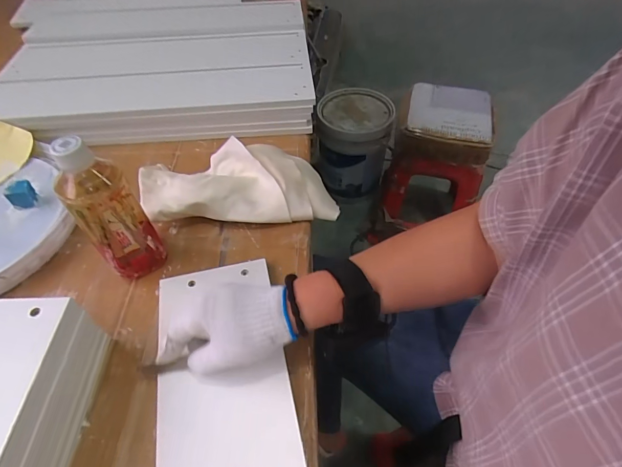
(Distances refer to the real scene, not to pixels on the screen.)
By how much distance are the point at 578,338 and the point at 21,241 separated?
0.608 meters

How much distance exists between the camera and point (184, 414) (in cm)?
36.1

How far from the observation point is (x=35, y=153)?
1.985 feet

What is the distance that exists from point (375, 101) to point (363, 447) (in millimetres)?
1279

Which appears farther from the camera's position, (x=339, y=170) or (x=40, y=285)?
(x=339, y=170)

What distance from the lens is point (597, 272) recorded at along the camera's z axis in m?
0.202

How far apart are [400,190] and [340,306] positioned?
1.063 meters

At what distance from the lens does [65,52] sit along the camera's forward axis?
0.761m

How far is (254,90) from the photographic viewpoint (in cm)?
76.5

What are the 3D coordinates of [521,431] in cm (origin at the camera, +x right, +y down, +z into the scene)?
(13.6, 12.8, 24.4)

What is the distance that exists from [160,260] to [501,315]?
395 mm

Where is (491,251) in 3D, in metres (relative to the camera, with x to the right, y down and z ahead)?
(0.168, 0.017, 0.351)

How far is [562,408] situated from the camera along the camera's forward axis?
0.208m

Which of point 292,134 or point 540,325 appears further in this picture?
point 292,134

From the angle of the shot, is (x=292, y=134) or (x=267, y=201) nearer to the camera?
(x=267, y=201)

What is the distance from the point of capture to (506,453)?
0.268m

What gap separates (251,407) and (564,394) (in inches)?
10.35

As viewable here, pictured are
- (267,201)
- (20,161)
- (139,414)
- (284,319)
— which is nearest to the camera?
(284,319)

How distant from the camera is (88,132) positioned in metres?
0.621

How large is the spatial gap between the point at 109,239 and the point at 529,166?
0.407m

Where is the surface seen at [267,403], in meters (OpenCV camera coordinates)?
(-0.042, 0.165, 0.365)

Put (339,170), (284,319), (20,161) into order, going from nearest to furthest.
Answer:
(284,319) < (20,161) < (339,170)

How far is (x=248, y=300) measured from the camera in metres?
0.346
